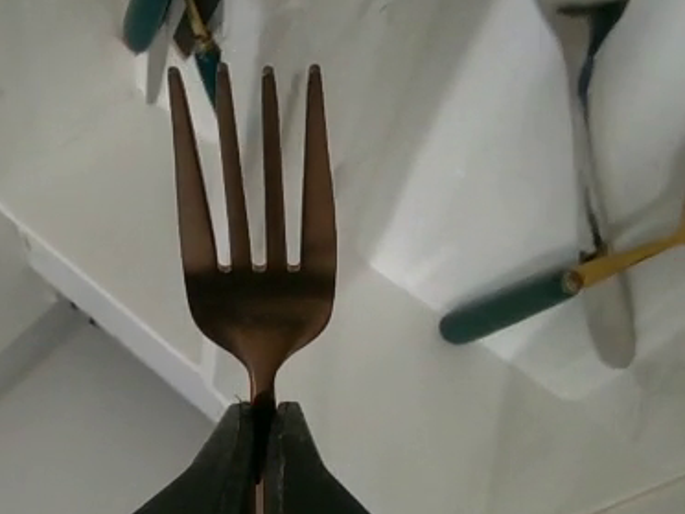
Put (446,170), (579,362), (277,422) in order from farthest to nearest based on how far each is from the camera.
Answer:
(579,362) > (446,170) > (277,422)

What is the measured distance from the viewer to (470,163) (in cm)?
25.4

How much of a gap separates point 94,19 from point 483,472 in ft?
0.814

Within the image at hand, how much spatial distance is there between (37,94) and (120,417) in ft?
1.865

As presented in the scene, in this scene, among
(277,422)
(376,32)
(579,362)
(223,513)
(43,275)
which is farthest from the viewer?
(43,275)

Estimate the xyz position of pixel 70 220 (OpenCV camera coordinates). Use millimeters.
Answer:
(-124, -17, 326)

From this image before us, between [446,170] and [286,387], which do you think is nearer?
[446,170]

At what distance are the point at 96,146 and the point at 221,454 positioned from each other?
26.9 centimetres

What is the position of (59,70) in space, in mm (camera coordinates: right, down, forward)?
(-120, -79, 309)

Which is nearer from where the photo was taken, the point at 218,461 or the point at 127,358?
the point at 218,461

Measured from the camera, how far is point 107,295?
31.4 centimetres

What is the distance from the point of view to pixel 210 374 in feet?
0.969

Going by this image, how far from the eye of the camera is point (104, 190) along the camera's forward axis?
0.335 meters

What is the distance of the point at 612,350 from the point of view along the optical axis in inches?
10.60

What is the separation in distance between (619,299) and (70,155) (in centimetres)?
24.3

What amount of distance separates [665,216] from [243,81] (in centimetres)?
13.6

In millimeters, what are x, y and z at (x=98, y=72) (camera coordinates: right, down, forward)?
(-111, -83, 330)

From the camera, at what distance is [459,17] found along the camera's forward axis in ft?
0.698

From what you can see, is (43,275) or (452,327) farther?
(43,275)

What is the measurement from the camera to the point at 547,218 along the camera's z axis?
0.818 ft

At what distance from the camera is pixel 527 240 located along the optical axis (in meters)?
0.262

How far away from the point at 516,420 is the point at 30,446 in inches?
25.06

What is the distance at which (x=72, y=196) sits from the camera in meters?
0.331
